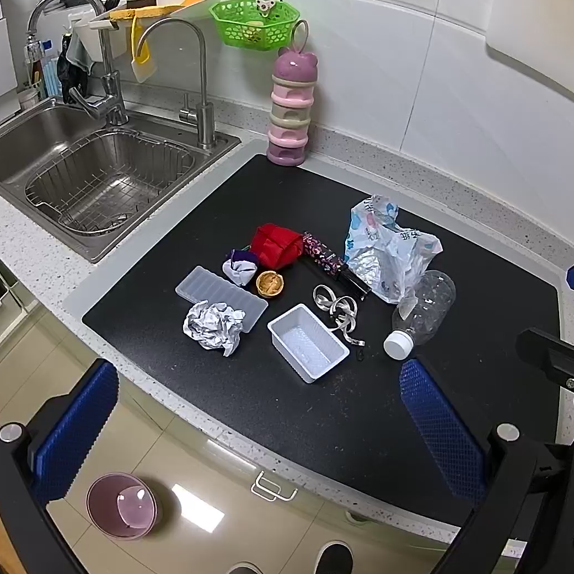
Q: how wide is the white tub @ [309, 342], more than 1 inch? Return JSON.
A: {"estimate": true}
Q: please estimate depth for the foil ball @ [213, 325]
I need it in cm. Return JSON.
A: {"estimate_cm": 34.8}
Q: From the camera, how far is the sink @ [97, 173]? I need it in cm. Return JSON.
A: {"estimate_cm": 75.5}
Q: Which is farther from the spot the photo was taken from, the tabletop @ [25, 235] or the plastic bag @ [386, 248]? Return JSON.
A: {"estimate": "tabletop"}
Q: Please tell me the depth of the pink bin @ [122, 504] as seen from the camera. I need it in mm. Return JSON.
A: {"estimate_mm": 803}
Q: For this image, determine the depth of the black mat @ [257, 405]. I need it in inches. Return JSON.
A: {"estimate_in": 13.3}
